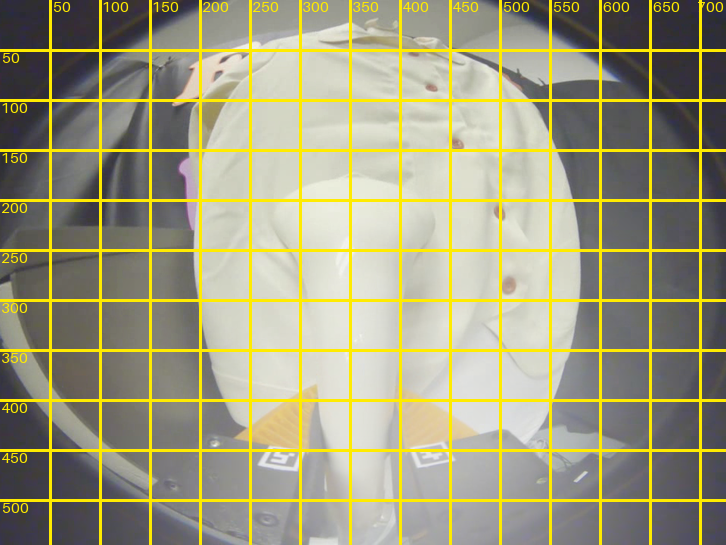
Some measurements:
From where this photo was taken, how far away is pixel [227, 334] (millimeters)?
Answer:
157 millimeters.
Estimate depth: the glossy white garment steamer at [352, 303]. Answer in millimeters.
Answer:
107 millimeters.
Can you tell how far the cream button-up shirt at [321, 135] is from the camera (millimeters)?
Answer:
167 millimeters.
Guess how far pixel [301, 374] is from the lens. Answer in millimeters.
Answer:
161 millimeters.
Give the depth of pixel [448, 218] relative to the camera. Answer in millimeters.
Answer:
185 millimeters.
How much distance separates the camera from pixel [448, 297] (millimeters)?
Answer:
182 millimeters.
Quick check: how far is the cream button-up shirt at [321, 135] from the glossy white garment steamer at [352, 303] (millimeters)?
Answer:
155 millimeters.
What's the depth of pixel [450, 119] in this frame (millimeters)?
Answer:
188 millimeters.
